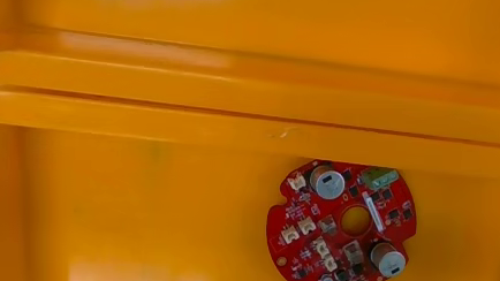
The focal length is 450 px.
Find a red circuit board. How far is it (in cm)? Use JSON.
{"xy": [302, 263], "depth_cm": 27.0}
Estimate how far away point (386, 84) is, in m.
0.23
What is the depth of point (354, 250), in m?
0.27
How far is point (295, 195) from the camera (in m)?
0.26
